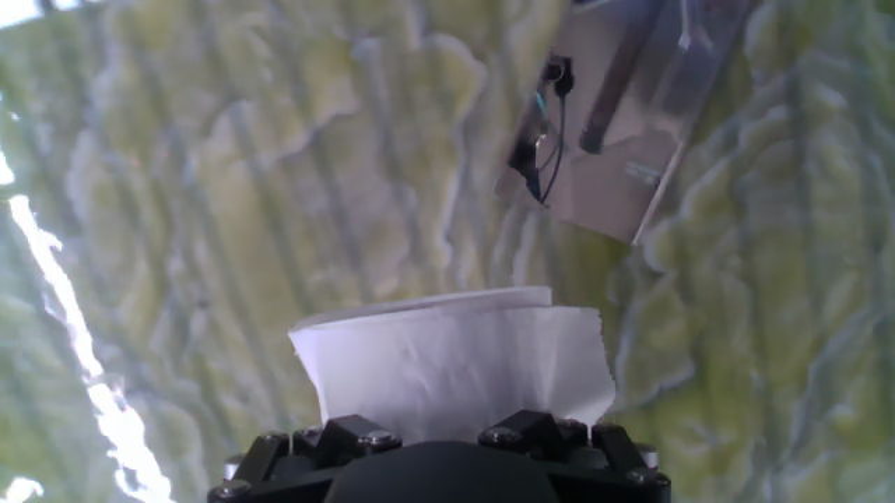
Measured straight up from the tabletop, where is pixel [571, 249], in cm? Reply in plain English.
It's 0.0 cm up.
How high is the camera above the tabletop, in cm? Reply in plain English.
It's 38.0 cm up.
